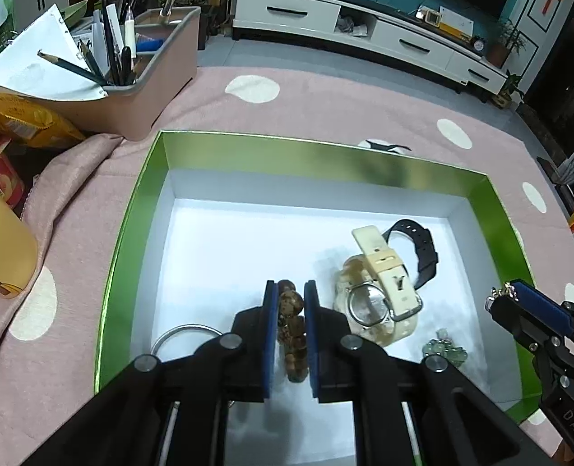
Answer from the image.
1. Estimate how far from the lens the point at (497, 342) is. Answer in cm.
17.6 cm
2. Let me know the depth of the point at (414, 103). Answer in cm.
39.3 cm
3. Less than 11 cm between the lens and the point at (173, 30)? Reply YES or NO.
NO
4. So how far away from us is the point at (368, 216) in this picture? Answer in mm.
244 mm
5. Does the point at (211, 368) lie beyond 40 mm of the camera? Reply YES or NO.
YES
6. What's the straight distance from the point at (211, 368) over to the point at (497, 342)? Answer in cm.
23.8 cm
